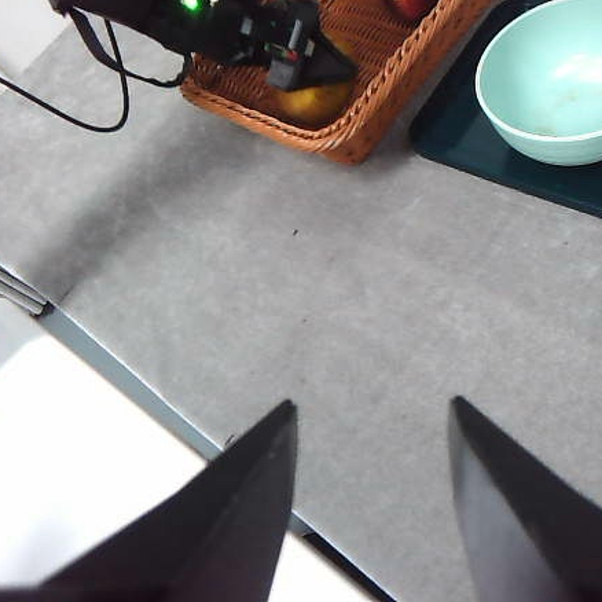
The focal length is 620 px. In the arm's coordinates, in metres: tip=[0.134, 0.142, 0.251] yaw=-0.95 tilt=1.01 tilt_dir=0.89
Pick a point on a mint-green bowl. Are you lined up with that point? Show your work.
Mint-green bowl: at (580, 73)
Going straight down, the gripper lands at: (553, 576)
Offset right in the image ~ 0.070 m
Offset up in the image ~ 0.308 m
Image right, in the arm's axes = (cos(yaw), sin(yaw)) = (cos(-0.95), sin(-0.95)) = (0.582, -0.813)
Image up, in the arm's axes = (-sin(yaw), cos(yaw)) = (0.813, 0.582)
Move = offset right * image right + offset up * image up = 0.070 * (0.582, -0.813) + 0.308 * (0.813, 0.582) = (0.291, 0.122) m
New position = tip + move = (0.134, 0.142) + (0.291, 0.122) = (0.425, 0.264) m
Length of the move = sqrt(0.291**2 + 0.122**2) = 0.316 m
Lined up (within 0.02 m)? 0.316 >= 0.02, so no
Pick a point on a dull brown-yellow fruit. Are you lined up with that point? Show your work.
Dull brown-yellow fruit: at (314, 106)
Going straight down, the gripper lands at: (553, 576)
Offset right in the image ~ -0.124 m
Offset up in the image ~ 0.330 m
Image right, in the arm's axes = (cos(yaw), sin(yaw)) = (cos(-0.95), sin(-0.95)) = (0.582, -0.813)
Image up, in the arm's axes = (-sin(yaw), cos(yaw)) = (0.813, 0.582)
Move = offset right * image right + offset up * image up = -0.124 * (0.582, -0.813) + 0.330 * (0.813, 0.582) = (0.196, 0.293) m
New position = tip + move = (0.134, 0.142) + (0.196, 0.293) = (0.330, 0.435) m
Length of the move = sqrt(0.196**2 + 0.293**2) = 0.353 m
Lined up (within 0.02 m)? 0.353 >= 0.02, so no
